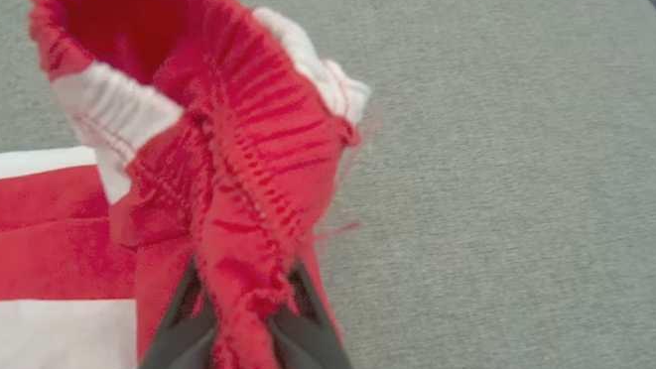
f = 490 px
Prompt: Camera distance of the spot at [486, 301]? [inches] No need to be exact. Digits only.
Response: 8

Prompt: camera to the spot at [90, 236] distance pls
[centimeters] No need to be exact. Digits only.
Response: 17

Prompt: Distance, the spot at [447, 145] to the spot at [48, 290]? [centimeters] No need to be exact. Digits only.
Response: 19

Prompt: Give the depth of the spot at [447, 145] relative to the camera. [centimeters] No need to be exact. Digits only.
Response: 25

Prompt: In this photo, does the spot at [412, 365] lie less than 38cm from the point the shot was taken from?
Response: Yes

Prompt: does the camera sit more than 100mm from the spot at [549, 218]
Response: Yes

